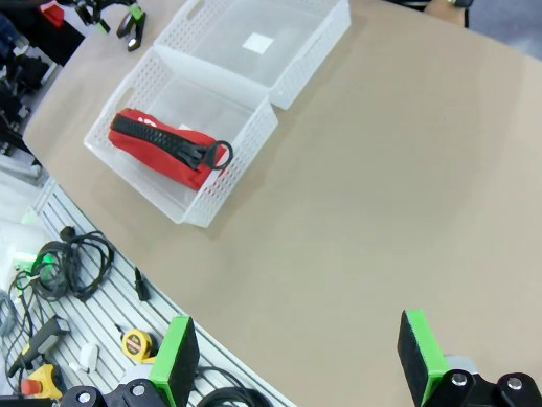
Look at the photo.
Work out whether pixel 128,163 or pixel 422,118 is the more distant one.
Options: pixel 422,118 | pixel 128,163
pixel 128,163
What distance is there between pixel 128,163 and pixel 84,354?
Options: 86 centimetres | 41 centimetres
41 centimetres
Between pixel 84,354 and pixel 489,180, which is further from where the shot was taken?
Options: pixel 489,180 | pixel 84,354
pixel 84,354
